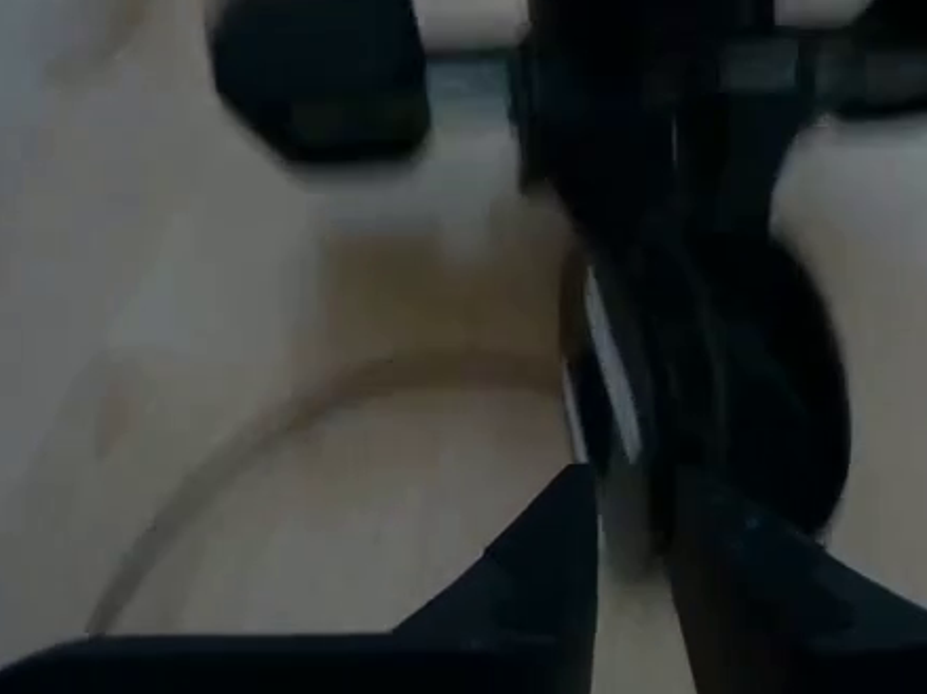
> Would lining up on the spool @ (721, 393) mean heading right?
Yes
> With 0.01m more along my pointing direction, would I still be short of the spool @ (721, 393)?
Yes
